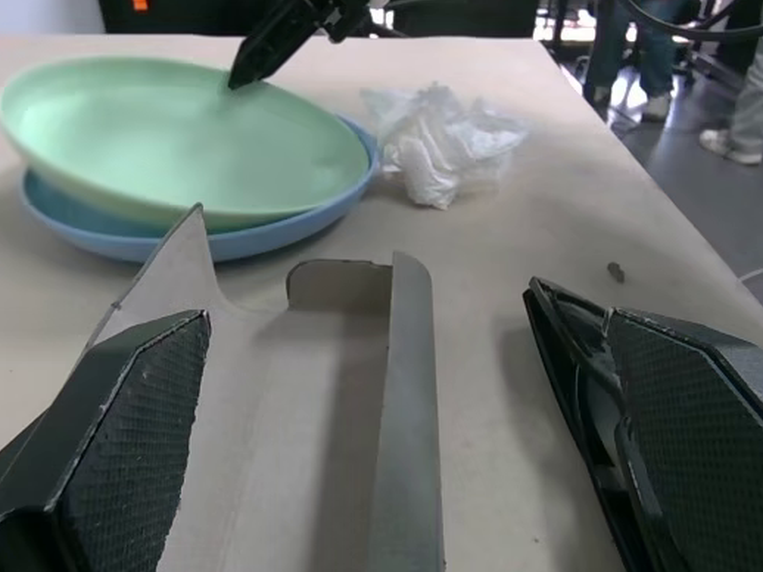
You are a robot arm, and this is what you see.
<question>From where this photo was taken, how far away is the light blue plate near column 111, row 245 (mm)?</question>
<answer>236 mm</answer>
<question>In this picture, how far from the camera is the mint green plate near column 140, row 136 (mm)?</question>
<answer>315 mm</answer>
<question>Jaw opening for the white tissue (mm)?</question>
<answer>85 mm</answer>
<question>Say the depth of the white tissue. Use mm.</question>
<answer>310 mm</answer>
